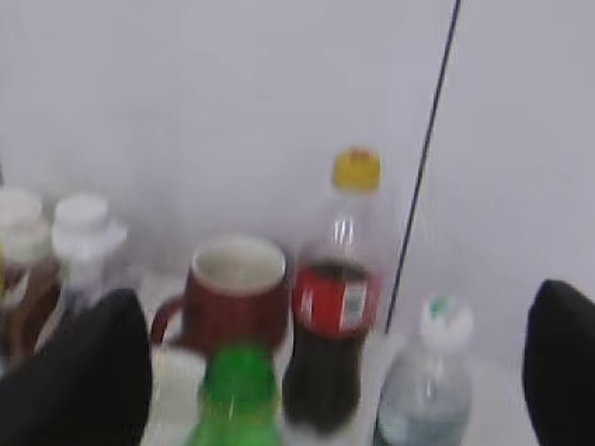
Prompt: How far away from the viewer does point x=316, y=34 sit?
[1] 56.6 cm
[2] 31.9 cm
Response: 1

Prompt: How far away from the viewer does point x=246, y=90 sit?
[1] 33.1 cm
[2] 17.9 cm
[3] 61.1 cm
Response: 3

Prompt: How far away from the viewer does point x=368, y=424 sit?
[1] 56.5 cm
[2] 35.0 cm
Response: 1

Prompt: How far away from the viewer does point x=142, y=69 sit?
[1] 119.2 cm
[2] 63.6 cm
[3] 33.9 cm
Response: 2

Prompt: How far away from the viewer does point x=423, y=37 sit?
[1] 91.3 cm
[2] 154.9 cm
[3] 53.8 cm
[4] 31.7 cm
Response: 3

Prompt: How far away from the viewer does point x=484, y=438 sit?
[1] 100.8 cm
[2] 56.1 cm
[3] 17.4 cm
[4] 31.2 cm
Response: 2

